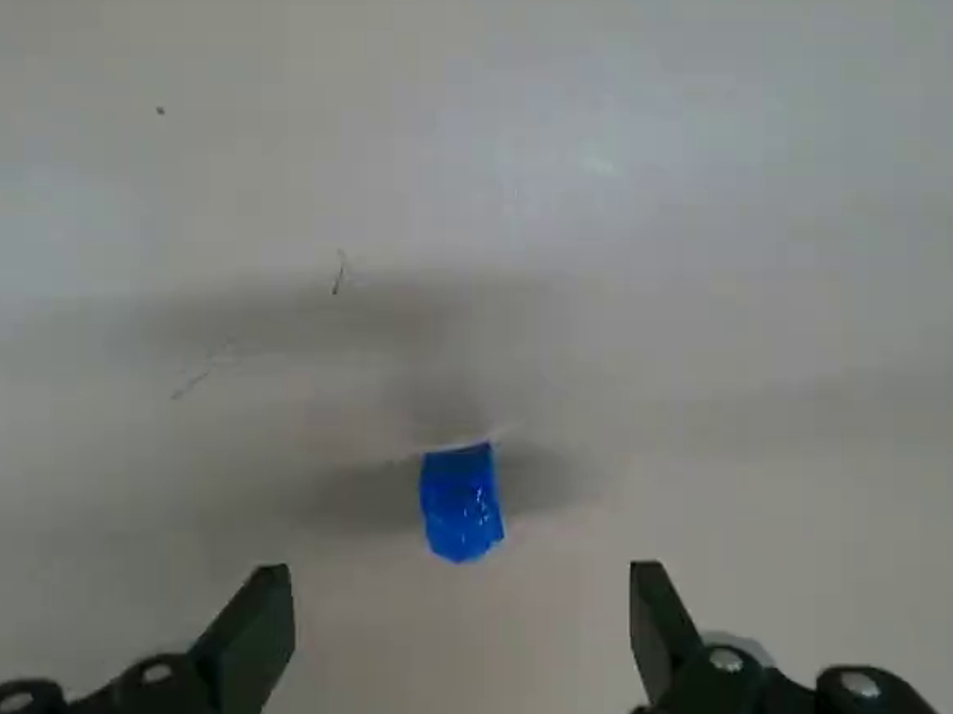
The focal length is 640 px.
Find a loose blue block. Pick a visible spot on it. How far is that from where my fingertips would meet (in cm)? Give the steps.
Where the fingertips would meet: pixel (465, 573), depth ≈ 15.6 cm
Loose blue block: pixel (460, 502), depth ≈ 24.7 cm
Forward = object depth - fingertip depth = 24.7 - 15.6 = 9.1 cm
Right of the fingertips ≈ -0.7 cm
Down from the fingertips ≈ 0.5 cm
Total distance = √(forward² + right² + down²) = √(9.1² + (-0.7)² + 0.5²) = 9.1 cm
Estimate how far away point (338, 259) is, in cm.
27.2
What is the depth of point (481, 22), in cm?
25.7
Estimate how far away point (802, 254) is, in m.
0.279
